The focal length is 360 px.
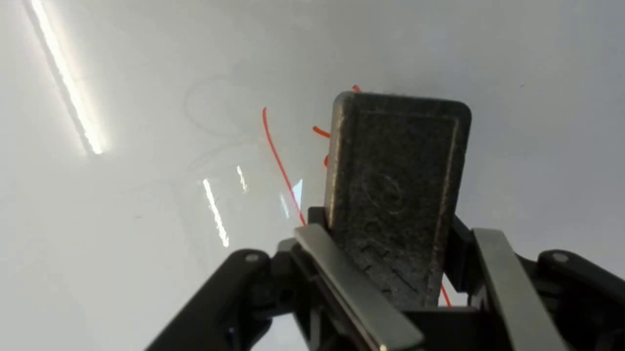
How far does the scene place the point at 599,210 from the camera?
264 millimetres

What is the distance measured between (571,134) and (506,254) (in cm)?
18.1

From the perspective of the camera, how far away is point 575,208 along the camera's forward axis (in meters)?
0.262

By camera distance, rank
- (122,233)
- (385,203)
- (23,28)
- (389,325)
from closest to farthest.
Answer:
1. (389,325)
2. (385,203)
3. (23,28)
4. (122,233)

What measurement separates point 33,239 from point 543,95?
352mm

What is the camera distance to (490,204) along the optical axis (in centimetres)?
25.5

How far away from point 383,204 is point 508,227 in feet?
0.547

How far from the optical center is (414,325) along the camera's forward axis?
0.244 feet

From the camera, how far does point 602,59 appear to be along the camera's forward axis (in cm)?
23.5

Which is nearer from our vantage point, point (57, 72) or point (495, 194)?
point (57, 72)

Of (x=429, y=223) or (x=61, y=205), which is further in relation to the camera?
(x=61, y=205)

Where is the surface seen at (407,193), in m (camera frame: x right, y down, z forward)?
(0.037, 0.007, 0.141)

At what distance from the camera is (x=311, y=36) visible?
217mm

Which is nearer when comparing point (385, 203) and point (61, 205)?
point (385, 203)

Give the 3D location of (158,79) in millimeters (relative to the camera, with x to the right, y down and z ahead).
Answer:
(-94, -59, 216)

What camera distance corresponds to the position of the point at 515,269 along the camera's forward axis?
105 mm

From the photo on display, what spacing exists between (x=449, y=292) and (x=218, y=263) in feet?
0.573

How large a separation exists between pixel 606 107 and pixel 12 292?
0.427 meters

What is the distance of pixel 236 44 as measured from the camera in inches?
8.45

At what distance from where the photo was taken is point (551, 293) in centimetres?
11.2

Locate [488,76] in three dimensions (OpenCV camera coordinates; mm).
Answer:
(113, -66, 232)

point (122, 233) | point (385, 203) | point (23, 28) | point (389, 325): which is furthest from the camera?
point (122, 233)

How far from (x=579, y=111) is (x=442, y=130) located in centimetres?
17.1
